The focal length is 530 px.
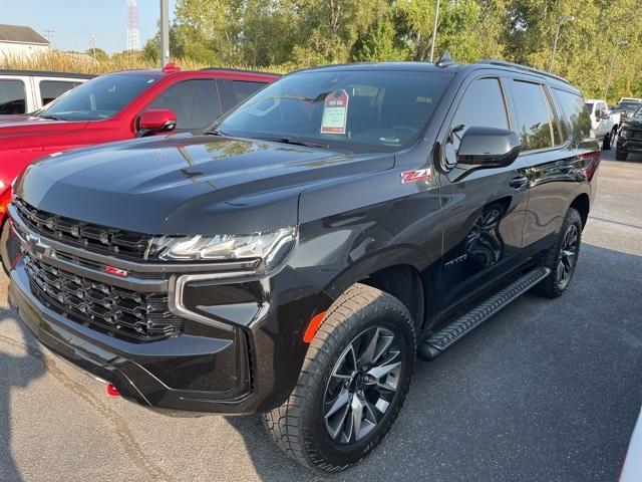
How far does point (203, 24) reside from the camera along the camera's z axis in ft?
157

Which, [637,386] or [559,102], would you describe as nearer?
[637,386]

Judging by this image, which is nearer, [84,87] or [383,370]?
[383,370]

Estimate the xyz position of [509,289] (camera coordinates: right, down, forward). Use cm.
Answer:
(137, 35, 385)

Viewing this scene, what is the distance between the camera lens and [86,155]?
8.66 ft

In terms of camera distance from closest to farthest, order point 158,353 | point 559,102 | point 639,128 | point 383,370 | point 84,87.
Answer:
point 158,353 → point 383,370 → point 559,102 → point 84,87 → point 639,128

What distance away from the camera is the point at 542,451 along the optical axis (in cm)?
270

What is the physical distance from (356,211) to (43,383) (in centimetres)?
220

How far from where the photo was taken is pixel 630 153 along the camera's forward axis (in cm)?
1731

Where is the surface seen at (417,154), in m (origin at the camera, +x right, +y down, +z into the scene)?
(0.49, -0.44, 2.71)

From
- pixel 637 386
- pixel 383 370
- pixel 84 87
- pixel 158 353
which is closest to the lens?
pixel 158 353

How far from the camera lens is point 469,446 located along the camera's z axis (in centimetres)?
272

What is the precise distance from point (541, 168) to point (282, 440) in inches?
109

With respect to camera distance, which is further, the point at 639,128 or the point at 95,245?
the point at 639,128

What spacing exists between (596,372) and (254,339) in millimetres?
2694

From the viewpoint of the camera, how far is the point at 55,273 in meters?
2.25

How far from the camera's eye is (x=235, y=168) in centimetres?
237

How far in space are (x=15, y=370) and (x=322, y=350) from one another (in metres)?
2.18

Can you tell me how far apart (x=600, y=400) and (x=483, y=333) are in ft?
3.21

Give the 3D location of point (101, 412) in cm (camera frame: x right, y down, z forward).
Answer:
(-119, 93, 287)

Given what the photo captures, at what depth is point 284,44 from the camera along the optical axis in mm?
45219

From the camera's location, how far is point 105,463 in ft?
8.13

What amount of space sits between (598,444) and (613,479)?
25cm
